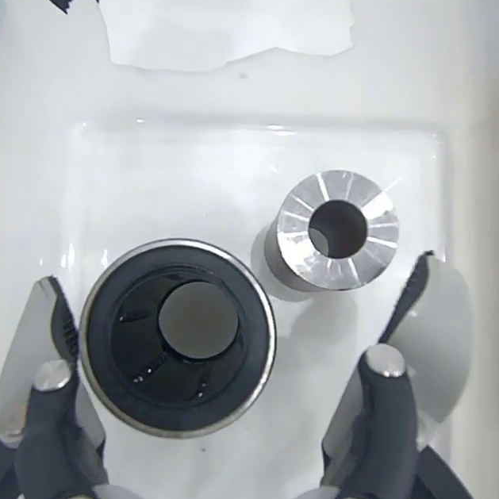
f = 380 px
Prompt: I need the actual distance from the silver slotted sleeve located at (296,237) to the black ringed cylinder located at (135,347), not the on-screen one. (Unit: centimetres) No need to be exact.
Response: 6 cm

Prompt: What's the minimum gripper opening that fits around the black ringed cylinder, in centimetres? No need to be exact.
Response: 5 cm

